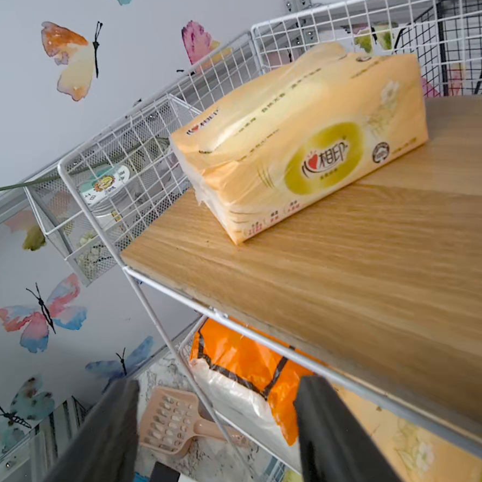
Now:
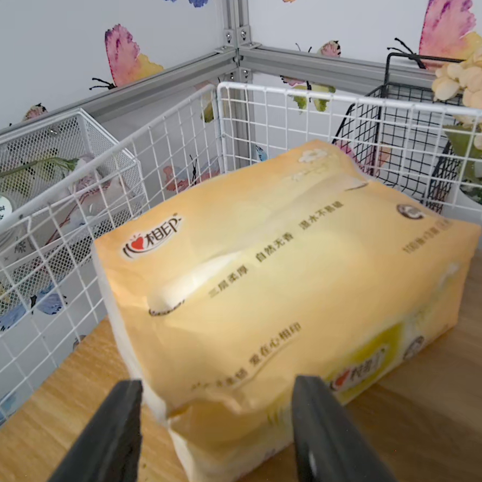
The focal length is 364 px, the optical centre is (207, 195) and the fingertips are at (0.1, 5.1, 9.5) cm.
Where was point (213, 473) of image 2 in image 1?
[233, 210]
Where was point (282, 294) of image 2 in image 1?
[273, 121]
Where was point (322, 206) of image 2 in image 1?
[307, 73]
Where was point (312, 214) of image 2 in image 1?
[299, 79]
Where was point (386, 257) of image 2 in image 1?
[338, 84]
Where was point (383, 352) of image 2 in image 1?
[345, 146]
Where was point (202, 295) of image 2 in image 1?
[229, 138]
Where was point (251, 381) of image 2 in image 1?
[249, 158]
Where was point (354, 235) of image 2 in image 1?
[322, 80]
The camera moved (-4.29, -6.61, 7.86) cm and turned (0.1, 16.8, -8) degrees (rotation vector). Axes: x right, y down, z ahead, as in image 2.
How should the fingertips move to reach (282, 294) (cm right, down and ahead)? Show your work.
In image 1: (273, 121)
Lens distortion: small, but non-square pixels can throw off triangulation
Depth by eye: about 11.7 cm
Right of the camera: about 2.4 cm
Down from the camera: about 3.0 cm
Offset = (right, down, depth) - fingertips = (2.4, 3.0, 11.7) - (0.1, 5.1, 9.5) = (2.3, -2.1, 2.2) cm
Between the fingers? no
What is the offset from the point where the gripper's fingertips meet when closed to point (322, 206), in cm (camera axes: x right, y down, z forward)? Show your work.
In image 1: (307, 73)
Lens distortion: small, but non-square pixels can throw off triangulation
Depth by eye: about 14.5 cm
Right of the camera = (x - centre x) * depth / focal length = (322 - 207) * 14.5 / 364 = 4.6 cm
Down from the camera = (y - centre y) * depth / focal length = (206 - 195) * 14.5 / 364 = 0.4 cm
Offset = (right, down, depth) - fingertips = (4.6, 0.4, 14.5) - (0.1, 5.1, 9.5) = (4.5, -4.7, 5.0) cm
Between the fingers? no
